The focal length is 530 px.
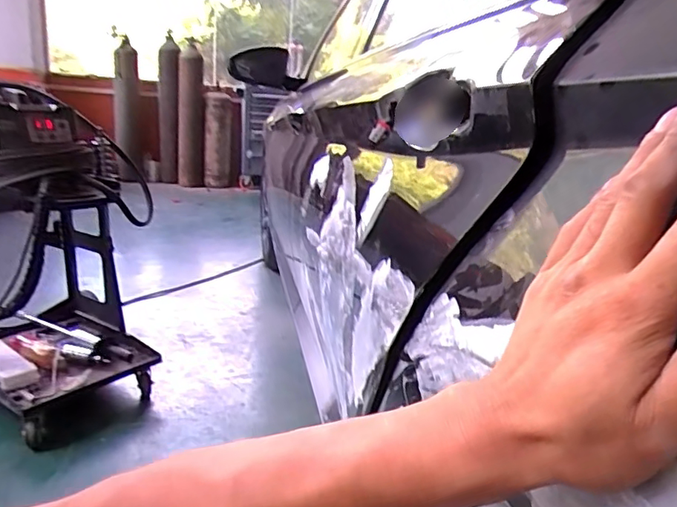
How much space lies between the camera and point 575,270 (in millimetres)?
225

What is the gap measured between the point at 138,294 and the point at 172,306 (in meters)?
0.193

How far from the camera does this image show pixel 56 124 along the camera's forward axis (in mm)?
1333

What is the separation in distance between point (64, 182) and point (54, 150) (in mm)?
95

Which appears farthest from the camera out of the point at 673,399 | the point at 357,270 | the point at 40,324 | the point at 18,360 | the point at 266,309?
the point at 266,309

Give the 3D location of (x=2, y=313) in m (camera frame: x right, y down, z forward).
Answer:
(-0.817, 0.147, 1.326)

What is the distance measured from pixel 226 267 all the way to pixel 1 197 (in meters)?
1.691

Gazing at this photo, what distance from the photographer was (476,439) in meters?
0.224

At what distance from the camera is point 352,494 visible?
0.243m

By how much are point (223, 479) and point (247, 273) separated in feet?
8.432

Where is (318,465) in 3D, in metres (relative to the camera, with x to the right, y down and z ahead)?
(-0.009, 0.100, 0.252)

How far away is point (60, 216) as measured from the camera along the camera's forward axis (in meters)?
1.665

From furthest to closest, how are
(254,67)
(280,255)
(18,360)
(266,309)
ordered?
(266,309) → (280,255) → (254,67) → (18,360)

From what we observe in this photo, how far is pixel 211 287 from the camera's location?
2515mm

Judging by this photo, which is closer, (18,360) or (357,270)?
(357,270)

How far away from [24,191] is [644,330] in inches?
53.23

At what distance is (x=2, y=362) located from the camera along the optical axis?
1.453 m

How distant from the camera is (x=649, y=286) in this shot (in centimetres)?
19.2

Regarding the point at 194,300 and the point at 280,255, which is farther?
the point at 194,300

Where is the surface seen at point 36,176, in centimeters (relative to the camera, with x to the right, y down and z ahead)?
(-68.1, -17.4, 122.6)

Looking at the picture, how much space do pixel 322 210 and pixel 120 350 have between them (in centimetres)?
99.0

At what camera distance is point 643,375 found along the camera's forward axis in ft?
0.603

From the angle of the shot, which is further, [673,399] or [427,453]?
[427,453]
